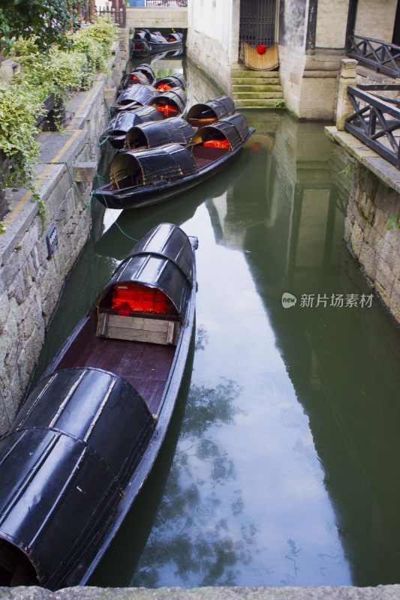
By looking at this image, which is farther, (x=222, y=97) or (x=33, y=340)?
(x=222, y=97)

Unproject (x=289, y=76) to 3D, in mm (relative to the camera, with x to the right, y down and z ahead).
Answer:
(3034, -7585, 17750)

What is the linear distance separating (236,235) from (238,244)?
1.33 ft

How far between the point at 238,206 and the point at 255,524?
8.13 meters

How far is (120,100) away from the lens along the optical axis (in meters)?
16.3

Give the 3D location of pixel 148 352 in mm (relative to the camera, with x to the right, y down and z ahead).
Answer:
(-600, 604, 6055)

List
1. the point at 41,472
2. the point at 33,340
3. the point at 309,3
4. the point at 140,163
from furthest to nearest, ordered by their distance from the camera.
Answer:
1. the point at 309,3
2. the point at 140,163
3. the point at 33,340
4. the point at 41,472

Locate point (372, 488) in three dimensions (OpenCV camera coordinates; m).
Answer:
(1.64, 1.80, 4.98)

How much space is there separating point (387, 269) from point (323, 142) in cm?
898

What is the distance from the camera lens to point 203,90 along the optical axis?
2319 centimetres

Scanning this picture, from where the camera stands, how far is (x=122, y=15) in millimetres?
27938

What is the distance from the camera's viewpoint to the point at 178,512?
4684 mm

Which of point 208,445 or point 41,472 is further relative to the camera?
point 208,445

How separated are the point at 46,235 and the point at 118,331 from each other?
163cm

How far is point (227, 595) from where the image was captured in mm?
2045

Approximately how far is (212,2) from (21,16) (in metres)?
20.6

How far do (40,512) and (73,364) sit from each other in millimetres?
2488

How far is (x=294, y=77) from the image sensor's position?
17078 millimetres

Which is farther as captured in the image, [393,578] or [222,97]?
[222,97]

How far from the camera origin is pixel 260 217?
11.1 metres

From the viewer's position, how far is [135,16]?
31344 millimetres

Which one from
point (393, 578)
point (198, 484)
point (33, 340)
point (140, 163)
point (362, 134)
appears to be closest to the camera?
point (393, 578)

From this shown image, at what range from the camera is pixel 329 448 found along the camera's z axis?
5402 mm
